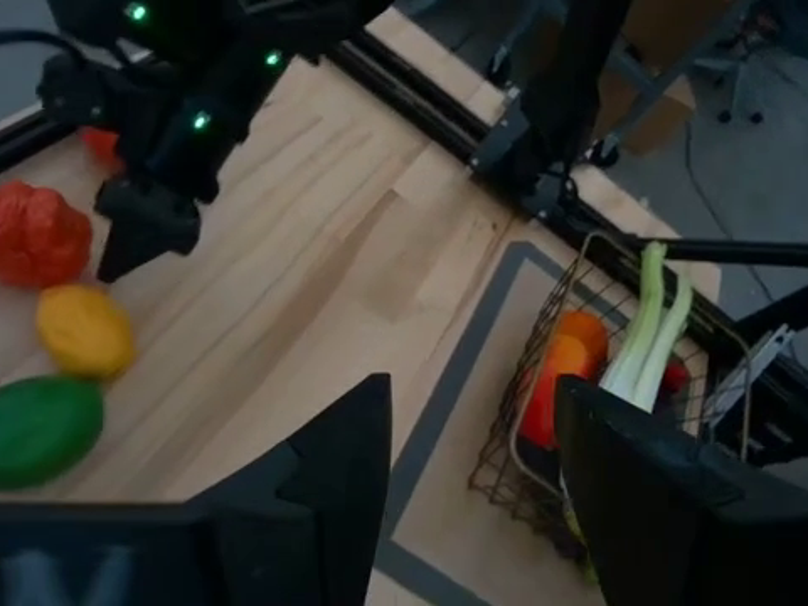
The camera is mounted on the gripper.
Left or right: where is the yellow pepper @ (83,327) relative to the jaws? left
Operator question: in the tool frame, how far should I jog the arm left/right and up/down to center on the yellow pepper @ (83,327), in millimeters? left: 250; down: 84
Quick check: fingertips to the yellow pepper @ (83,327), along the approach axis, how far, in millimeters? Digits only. 249
